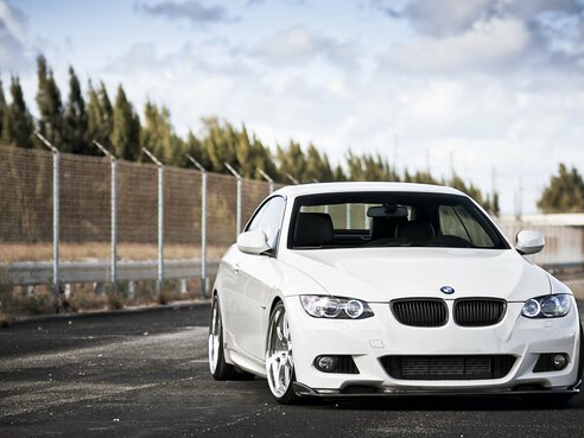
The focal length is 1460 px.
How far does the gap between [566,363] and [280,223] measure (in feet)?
7.96

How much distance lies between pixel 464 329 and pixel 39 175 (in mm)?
14718

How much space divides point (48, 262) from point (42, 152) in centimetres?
180

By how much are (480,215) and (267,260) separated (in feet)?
5.45

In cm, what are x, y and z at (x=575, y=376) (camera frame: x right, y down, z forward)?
(185, 103, 954)

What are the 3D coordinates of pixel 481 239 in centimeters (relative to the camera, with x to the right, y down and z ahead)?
(146, 16, 1128)

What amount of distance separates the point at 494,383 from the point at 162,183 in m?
18.5

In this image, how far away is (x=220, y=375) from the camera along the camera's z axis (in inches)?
460

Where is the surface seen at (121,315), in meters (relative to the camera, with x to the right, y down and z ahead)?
(-2.64, 1.49, 22.68)

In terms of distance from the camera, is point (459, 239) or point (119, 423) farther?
point (459, 239)

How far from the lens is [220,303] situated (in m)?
11.8

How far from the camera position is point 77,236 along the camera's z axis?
958 inches

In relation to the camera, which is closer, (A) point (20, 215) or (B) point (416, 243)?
(B) point (416, 243)

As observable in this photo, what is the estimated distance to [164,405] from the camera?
9.88 metres

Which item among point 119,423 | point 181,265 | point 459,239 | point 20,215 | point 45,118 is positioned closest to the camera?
point 119,423

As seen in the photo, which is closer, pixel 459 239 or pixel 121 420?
pixel 121 420

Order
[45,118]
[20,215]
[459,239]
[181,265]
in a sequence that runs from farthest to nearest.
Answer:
[45,118] > [181,265] > [20,215] > [459,239]

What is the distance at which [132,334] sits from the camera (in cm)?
1788

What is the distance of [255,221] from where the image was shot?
482 inches

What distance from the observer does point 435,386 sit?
30.0 feet

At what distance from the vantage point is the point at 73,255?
24491 mm

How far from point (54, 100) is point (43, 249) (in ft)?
177

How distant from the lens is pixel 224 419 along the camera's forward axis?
905 centimetres
